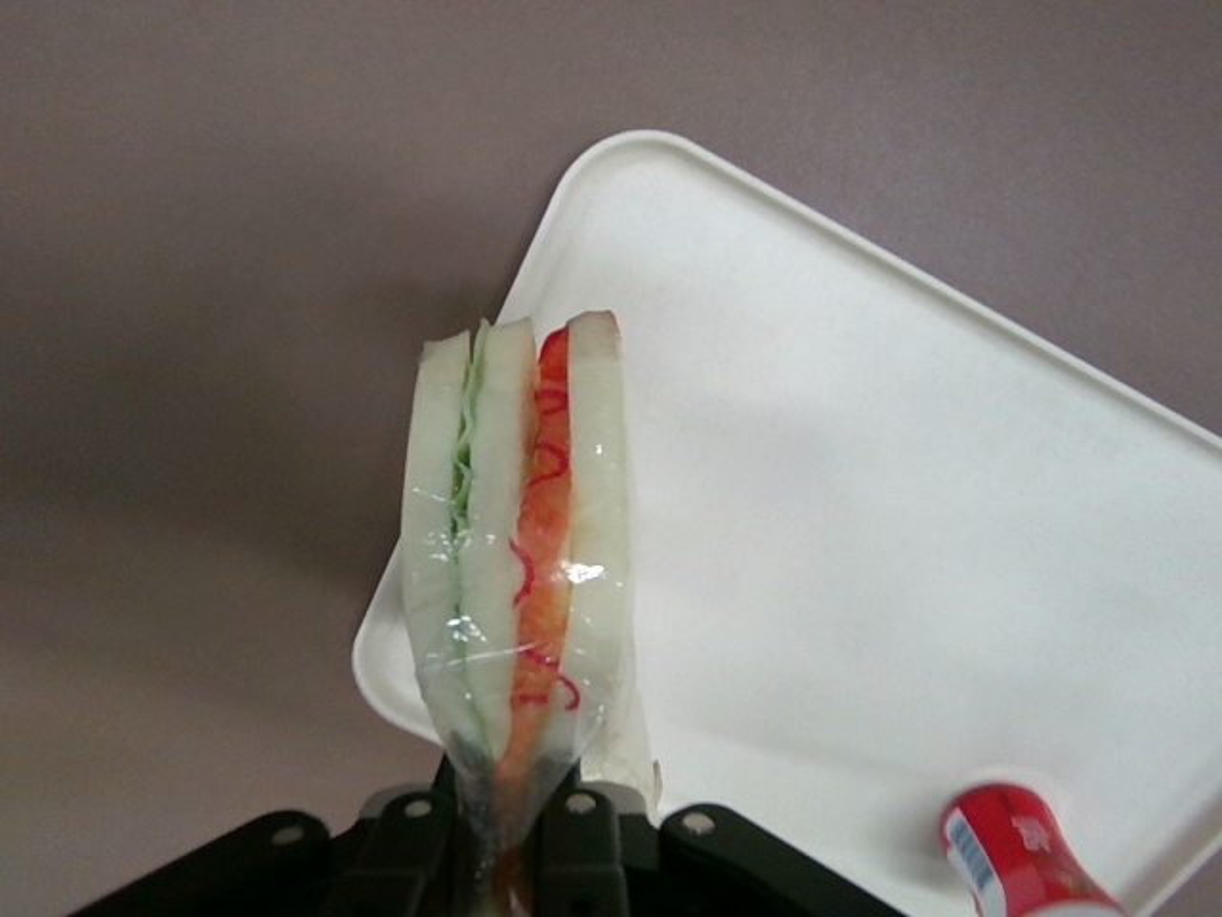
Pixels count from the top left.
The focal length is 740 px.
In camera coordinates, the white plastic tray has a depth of 12 in.
